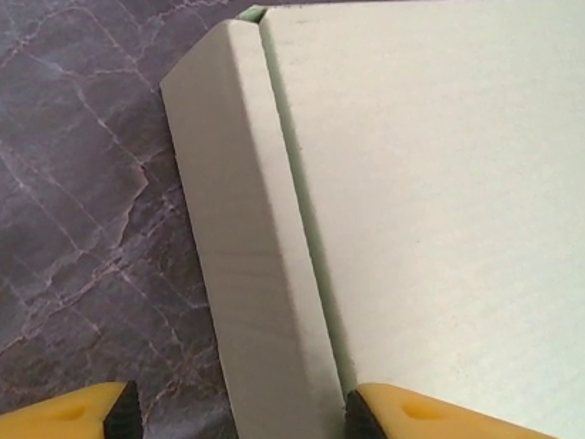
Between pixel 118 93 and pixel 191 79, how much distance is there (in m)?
0.021

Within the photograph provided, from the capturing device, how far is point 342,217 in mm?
103

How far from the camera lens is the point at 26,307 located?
4.24 inches

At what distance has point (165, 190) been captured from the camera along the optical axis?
125mm

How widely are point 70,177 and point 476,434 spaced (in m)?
0.088

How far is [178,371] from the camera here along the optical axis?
12.4 cm

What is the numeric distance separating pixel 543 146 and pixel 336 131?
2.27 inches

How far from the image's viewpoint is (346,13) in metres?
0.109

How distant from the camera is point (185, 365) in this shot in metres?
0.125

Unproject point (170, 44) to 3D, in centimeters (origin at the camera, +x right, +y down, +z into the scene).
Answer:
(-2.9, -4.1, 12.8)

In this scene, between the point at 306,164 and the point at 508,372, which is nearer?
the point at 306,164

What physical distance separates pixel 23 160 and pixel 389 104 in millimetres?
75

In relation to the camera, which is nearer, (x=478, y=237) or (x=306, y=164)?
(x=306, y=164)

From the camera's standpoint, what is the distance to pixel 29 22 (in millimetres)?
112

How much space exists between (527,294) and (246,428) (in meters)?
0.067

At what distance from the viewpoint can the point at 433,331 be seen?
4.38 inches

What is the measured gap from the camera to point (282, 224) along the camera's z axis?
97mm

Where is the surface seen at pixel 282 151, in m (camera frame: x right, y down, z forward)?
(-0.002, -0.012, 0.098)

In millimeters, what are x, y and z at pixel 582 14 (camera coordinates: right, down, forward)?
(73, -52, 146)

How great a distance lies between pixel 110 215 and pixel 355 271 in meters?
0.054

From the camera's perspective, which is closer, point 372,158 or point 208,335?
point 372,158
